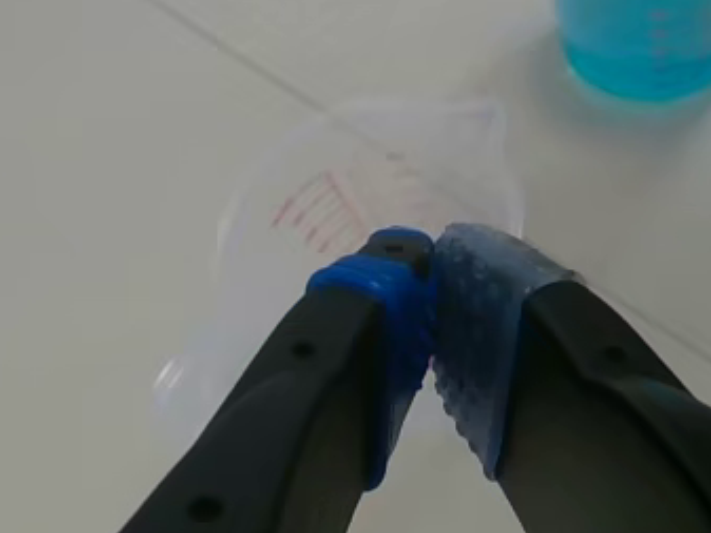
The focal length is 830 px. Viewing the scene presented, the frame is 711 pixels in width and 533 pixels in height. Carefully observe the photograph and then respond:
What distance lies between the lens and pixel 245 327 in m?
0.25

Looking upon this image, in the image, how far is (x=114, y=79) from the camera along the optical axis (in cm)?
43.3

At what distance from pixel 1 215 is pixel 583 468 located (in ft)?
1.29

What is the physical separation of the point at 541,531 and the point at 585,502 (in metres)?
0.01

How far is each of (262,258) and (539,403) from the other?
0.19 meters

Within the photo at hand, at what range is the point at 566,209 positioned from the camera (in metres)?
0.32

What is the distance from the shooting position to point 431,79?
0.37m

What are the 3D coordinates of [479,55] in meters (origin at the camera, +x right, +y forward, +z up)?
(0.056, 0.369, 0.095)

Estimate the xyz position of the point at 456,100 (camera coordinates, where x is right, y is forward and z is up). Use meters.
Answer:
(0.044, 0.362, 0.073)

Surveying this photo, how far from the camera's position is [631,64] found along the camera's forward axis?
0.31m

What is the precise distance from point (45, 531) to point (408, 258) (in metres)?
0.27

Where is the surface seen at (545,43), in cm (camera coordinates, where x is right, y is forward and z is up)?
(8.4, 36.1, 9.9)

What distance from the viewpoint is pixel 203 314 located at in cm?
34.9

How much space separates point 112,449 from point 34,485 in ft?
0.12

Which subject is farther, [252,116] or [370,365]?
[252,116]

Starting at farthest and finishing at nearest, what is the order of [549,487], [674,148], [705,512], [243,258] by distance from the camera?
1. [674,148]
2. [243,258]
3. [549,487]
4. [705,512]

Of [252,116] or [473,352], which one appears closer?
[473,352]

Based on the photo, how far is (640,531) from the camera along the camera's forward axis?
68 millimetres

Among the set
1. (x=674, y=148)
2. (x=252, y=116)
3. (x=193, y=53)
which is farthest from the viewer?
(x=193, y=53)

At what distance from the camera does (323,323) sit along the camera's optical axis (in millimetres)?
85

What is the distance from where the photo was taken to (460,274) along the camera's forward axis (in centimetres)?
10.0

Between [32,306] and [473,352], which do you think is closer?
[473,352]
